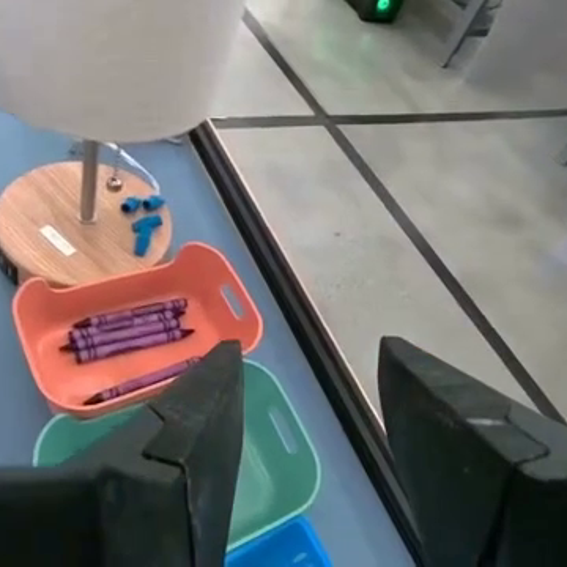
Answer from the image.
If I rotate the picture 90 degrees clockwise, is the gripper above or below the wooden disc @ column 63, row 251?
below
From the camera's view, which way would the purple crayon @ column 95, row 353 have to be slid to move it toward the gripper, right or left?
right
If you read the image row by row starting at the top edge, which of the wooden disc @ column 63, row 251 or the purple crayon @ column 95, row 353 comes up first?
the wooden disc
